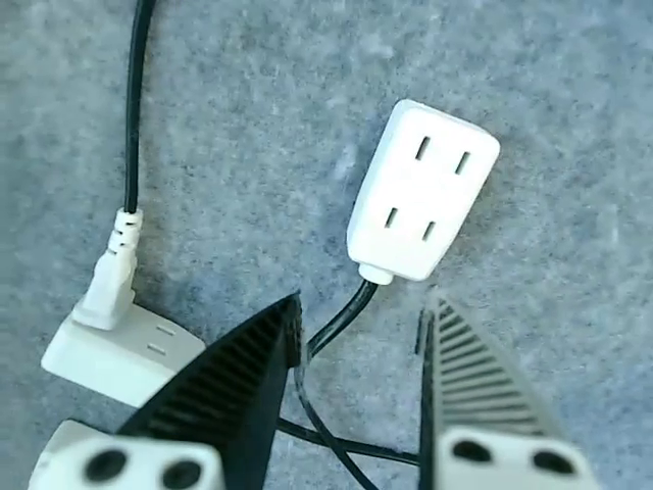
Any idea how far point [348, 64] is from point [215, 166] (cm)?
5.0 centimetres
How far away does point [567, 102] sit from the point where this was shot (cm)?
14.2 centimetres
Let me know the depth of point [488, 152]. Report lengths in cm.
13.9 centimetres
